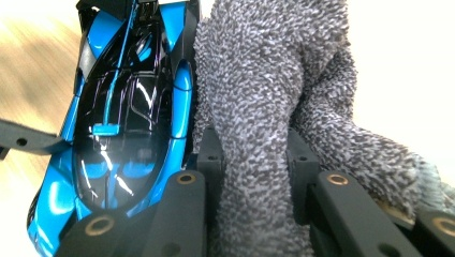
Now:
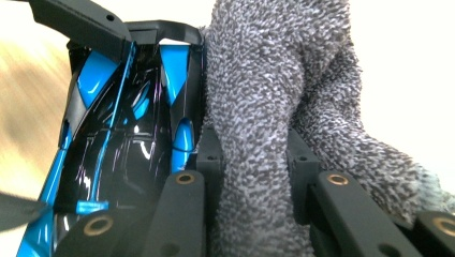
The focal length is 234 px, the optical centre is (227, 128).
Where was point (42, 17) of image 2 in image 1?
moved
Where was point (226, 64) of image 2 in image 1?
moved
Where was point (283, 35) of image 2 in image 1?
moved
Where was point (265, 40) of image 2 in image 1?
moved
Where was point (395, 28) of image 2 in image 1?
out of view
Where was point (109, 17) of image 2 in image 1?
moved
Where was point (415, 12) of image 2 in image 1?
out of view
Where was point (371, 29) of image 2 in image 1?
out of view
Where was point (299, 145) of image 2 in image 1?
on the gripper
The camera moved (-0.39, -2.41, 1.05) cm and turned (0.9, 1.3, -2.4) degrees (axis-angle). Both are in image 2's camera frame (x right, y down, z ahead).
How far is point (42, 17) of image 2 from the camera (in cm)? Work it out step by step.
Match in image 1: it moved, so can't triangulate
Depth ≈ 9.6 cm
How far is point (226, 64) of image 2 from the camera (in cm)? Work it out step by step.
Match in image 1: it moved, so can't triangulate
Depth ≈ 7.2 cm
